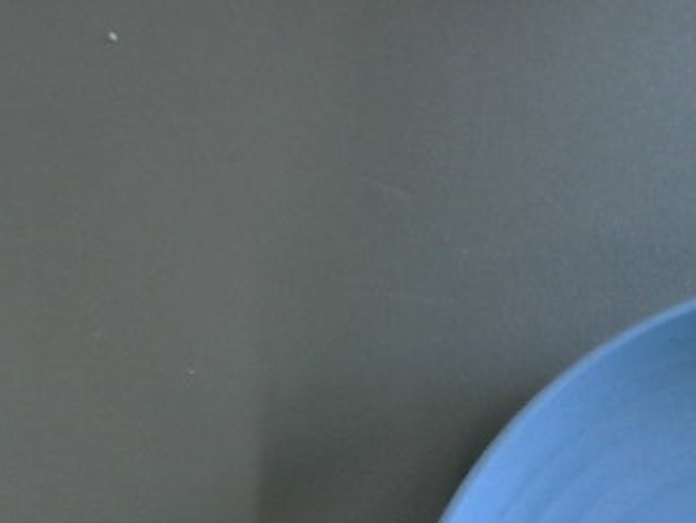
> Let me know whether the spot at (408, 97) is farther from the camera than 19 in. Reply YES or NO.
NO
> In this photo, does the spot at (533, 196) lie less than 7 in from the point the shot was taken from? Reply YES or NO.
NO
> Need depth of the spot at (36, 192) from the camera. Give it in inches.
8
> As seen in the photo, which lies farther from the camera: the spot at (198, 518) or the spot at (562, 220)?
spot at (562, 220)
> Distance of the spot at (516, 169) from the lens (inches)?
9
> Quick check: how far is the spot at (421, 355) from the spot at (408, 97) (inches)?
3
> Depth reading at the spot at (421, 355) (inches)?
9
